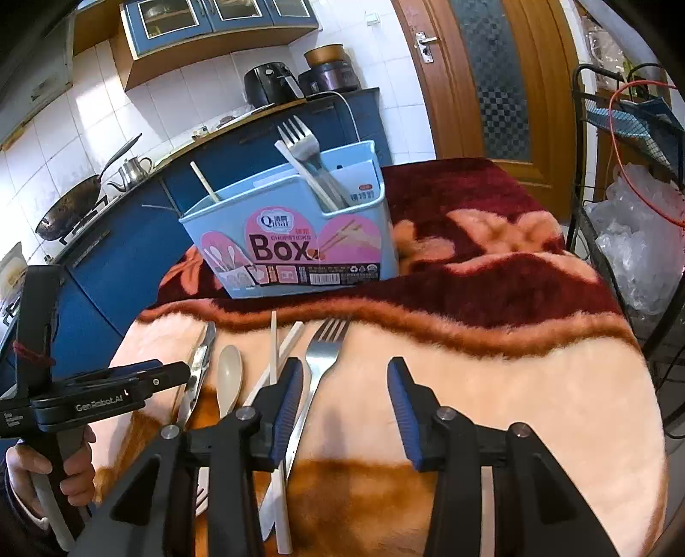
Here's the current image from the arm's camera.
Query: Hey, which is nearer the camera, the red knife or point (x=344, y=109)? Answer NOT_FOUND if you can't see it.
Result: NOT_FOUND
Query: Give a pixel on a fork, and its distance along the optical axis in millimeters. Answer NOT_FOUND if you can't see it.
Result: (x=323, y=356), 174 mm
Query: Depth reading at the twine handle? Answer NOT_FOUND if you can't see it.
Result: NOT_FOUND
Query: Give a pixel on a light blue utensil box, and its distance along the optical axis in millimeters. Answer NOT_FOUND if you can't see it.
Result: (x=291, y=232), 198 mm
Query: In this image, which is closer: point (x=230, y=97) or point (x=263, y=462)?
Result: point (x=263, y=462)
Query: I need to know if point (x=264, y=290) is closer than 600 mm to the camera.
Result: yes
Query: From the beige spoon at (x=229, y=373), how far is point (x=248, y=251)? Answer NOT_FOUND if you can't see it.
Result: 104 mm
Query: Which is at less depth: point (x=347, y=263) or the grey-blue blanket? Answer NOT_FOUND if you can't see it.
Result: NOT_FOUND
